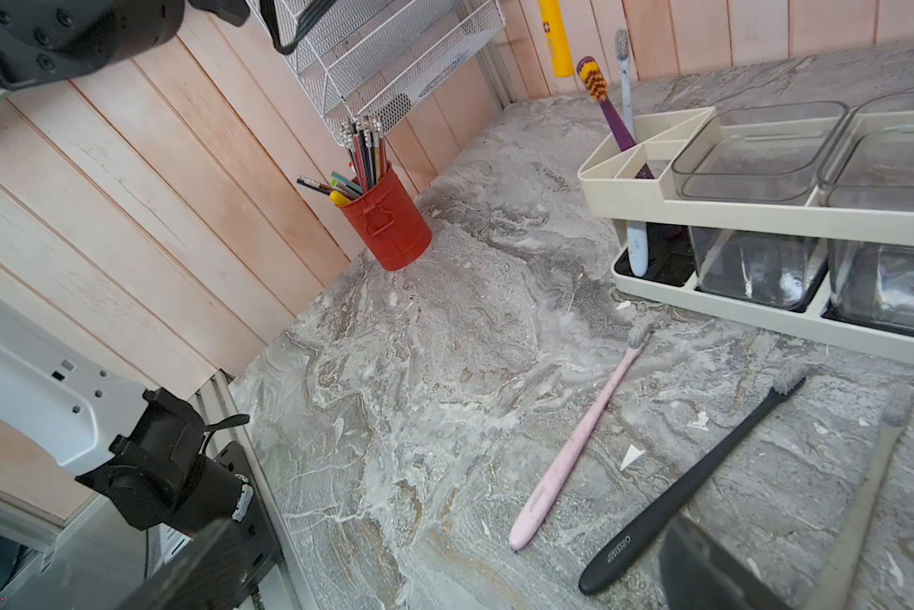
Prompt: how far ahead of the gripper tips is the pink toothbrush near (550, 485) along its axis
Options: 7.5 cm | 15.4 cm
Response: 15.4 cm

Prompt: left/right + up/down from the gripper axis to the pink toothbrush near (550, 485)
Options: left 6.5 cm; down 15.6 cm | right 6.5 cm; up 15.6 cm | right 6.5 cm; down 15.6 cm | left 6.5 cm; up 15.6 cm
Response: right 6.5 cm; down 15.6 cm

